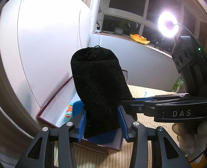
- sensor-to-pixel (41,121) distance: 139 mm
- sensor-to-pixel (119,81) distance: 151 mm
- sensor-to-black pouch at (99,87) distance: 142 mm
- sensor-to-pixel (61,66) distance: 259 mm
